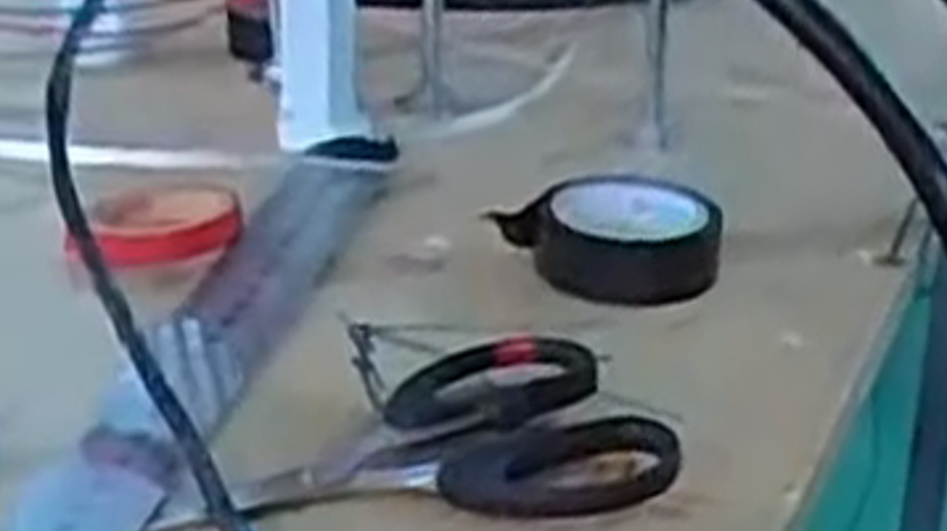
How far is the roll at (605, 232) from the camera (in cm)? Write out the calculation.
Opposite edges: (487, 216), (721, 243)
Real span ≈ 6.7 cm
Span in pixels = √((721 − 487)² + (243 − 216)²) = 236 px
Focal length ≈ 1800 px
Distance = focal length × real span ÷ span in pixels = 1800 × 6.7 ÷ 236 = 51.1 cm
